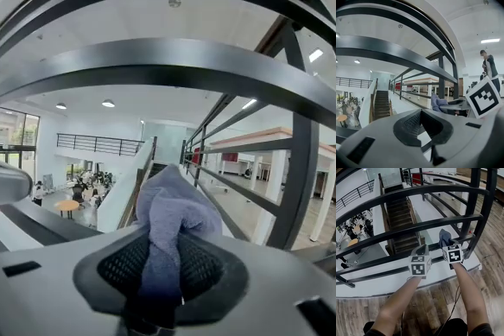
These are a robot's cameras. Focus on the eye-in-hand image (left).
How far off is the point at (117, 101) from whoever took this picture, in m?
It's about 6.044m away.

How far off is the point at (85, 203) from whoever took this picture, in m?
It's about 5.959m away.

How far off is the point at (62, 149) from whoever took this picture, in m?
It's about 6.802m away.

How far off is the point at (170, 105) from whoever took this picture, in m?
It's about 6.012m away.

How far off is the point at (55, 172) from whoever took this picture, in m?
It's about 7.090m away.

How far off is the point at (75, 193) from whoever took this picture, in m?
It's about 5.734m away.

